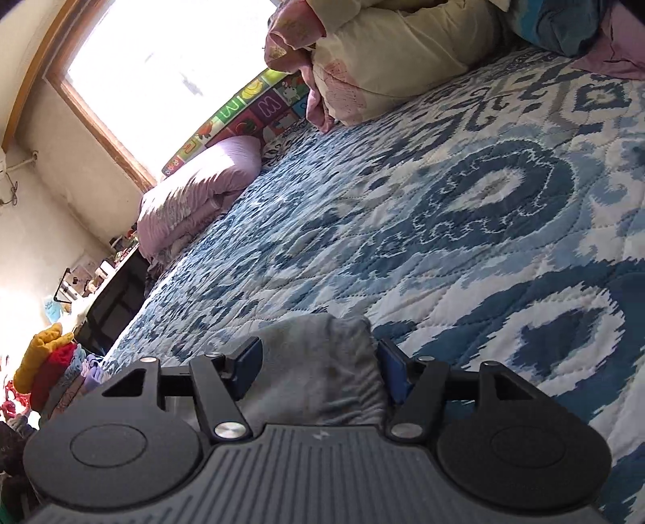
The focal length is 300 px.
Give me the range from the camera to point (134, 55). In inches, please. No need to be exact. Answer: 48 in or so.
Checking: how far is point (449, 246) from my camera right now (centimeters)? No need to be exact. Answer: I'd estimate 19 cm.
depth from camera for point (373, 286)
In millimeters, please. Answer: I'd estimate 223 mm.
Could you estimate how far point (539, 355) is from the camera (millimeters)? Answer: Its depth is about 102 mm.
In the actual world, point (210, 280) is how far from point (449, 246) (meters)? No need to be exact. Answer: Around 0.45 m.
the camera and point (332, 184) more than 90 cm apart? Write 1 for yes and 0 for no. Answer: 0
